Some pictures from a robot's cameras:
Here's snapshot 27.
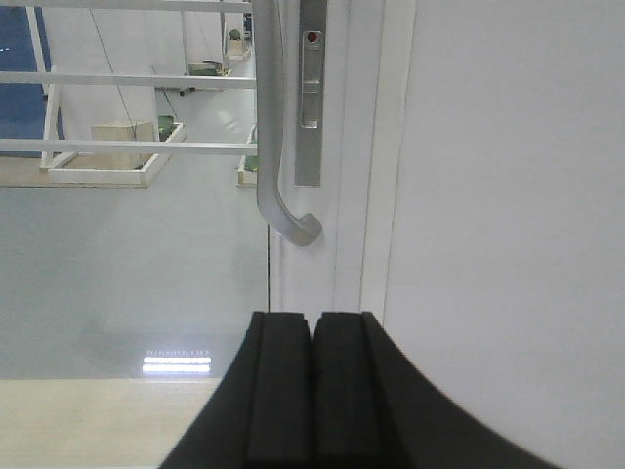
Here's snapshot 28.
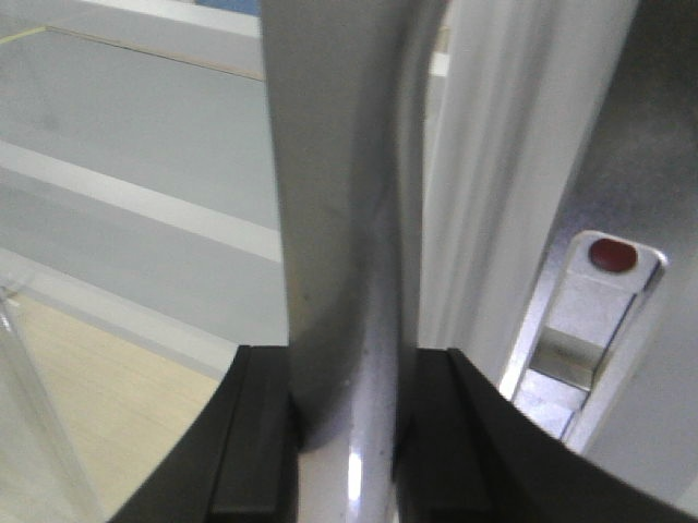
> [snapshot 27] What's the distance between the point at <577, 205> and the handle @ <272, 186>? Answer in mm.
344
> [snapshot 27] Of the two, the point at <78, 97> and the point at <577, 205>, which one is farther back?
point at <577, 205>
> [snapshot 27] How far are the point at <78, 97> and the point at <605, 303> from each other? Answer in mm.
636
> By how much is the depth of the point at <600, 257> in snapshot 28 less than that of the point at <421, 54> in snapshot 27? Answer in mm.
295
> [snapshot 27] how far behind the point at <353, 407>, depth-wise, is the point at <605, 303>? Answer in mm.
511
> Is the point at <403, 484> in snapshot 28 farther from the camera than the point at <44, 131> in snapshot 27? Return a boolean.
False
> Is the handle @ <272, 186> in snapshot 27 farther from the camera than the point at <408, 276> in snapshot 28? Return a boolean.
True
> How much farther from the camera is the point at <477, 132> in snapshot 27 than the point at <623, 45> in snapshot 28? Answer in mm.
370
